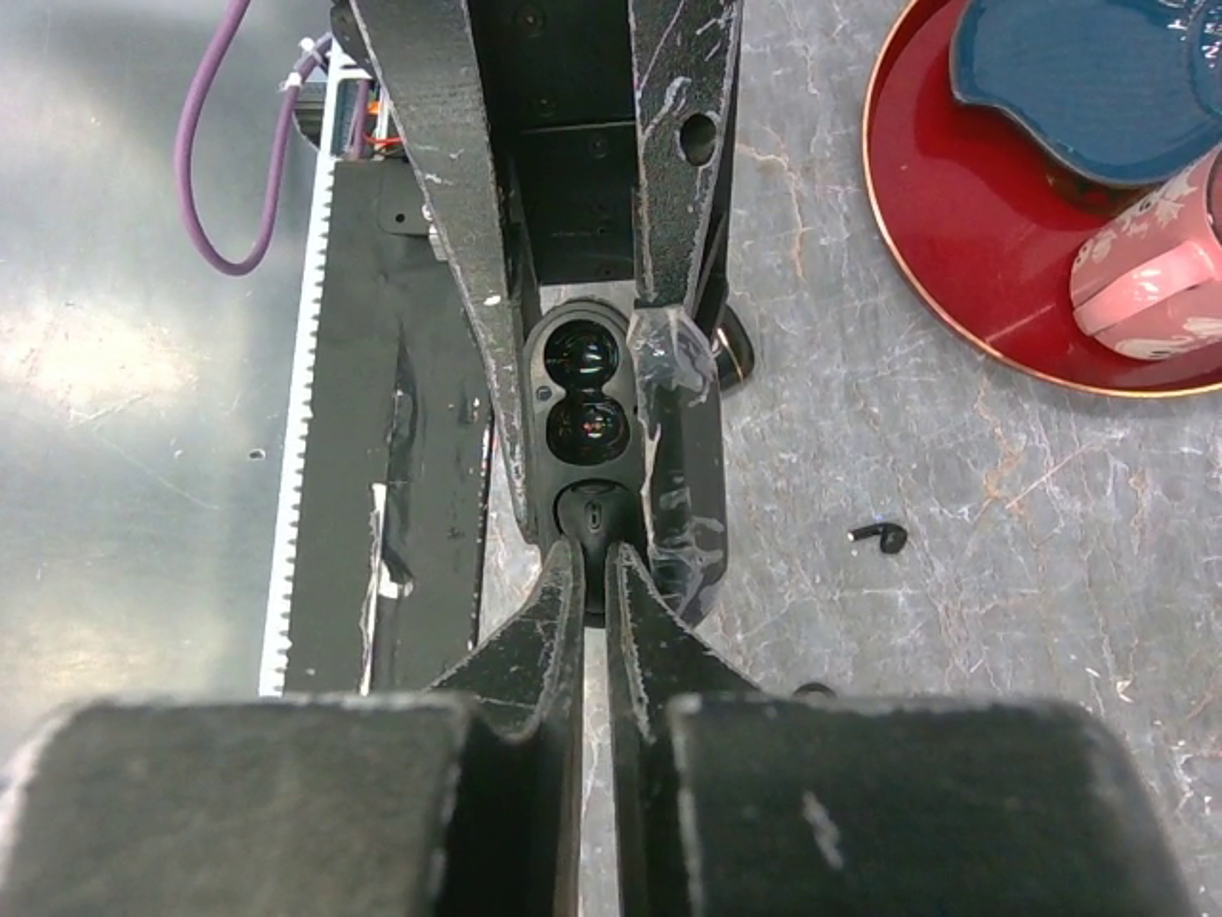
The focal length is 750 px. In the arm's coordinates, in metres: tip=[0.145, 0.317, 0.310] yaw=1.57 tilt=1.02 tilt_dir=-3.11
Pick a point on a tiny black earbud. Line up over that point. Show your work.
Tiny black earbud: pixel (892, 535)
Spot straight below the gripper: (625, 572)
Gap right in the picture ≈ 0.154 m
Gap up in the picture ≈ 0.020 m
Picture right, in the arm's axes = (cos(yaw), sin(yaw)) = (cos(1.57), sin(1.57)) = (0.001, 1.000)
Picture up, in the arm's axes = (-sin(yaw), cos(yaw)) = (-1.000, 0.001)
Move = gap right * picture right + gap up * picture up = 0.154 * (0.001, 1.000) + 0.020 * (-1.000, 0.001) = (-0.020, 0.154) m
Target = tip + move = (0.145, 0.317) + (-0.020, 0.154) = (0.125, 0.471) m
Length of the move = sqrt((-0.020)^2 + 0.154^2) = 0.155 m
Lined up to begin with (within 0.02 m)? 0.155 >= 0.02, so no
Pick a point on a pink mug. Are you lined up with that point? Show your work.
Pink mug: pixel (1148, 276)
Spot straight below the gripper: (625, 572)
Gap right in the picture ≈ 0.238 m
Gap up in the picture ≈ 0.129 m
Picture right, in the arm's axes = (cos(yaw), sin(yaw)) = (cos(1.57), sin(1.57)) = (0.001, 1.000)
Picture up, in the arm's axes = (-sin(yaw), cos(yaw)) = (-1.000, 0.001)
Move = gap right * picture right + gap up * picture up = 0.238 * (0.001, 1.000) + 0.129 * (-1.000, 0.001) = (-0.129, 0.238) m
Target = tip + move = (0.145, 0.317) + (-0.129, 0.238) = (0.016, 0.555) m
Length of the move = sqrt((-0.129)^2 + 0.238^2) = 0.271 m
Lined up (within 0.02 m)? 0.271 >= 0.02, so no
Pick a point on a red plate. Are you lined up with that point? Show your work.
Red plate: pixel (986, 224)
Spot straight below the gripper: (625, 572)
Gap right in the picture ≈ 0.222 m
Gap up in the picture ≈ 0.208 m
Picture right, in the arm's axes = (cos(yaw), sin(yaw)) = (cos(1.57), sin(1.57)) = (0.001, 1.000)
Picture up, in the arm's axes = (-sin(yaw), cos(yaw)) = (-1.000, 0.001)
Move = gap right * picture right + gap up * picture up = 0.222 * (0.001, 1.000) + 0.208 * (-1.000, 0.001) = (-0.208, 0.222) m
Target = tip + move = (0.145, 0.317) + (-0.208, 0.222) = (-0.063, 0.539) m
Length of the move = sqrt((-0.208)^2 + 0.222^2) = 0.304 m
Lined up (within 0.02 m)? 0.304 >= 0.02, so no
